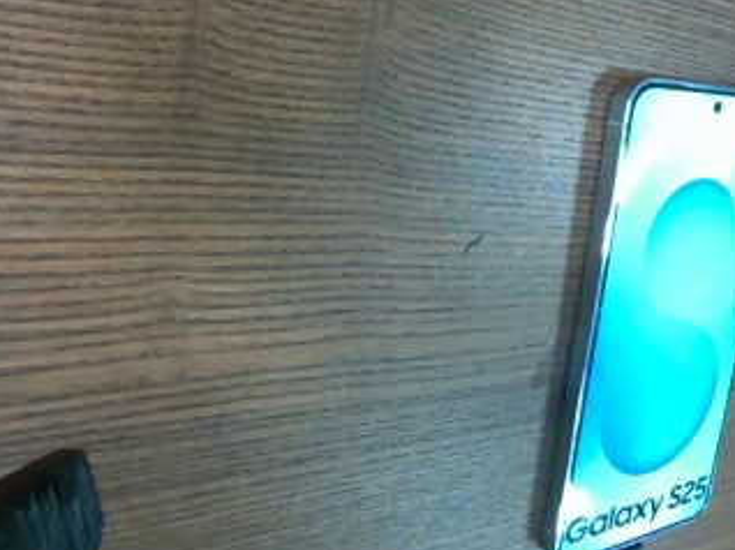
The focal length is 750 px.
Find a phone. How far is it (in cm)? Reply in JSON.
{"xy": [694, 135], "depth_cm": 20.7}
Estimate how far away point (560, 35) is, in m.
0.182
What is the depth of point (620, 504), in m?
0.231
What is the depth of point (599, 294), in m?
0.204
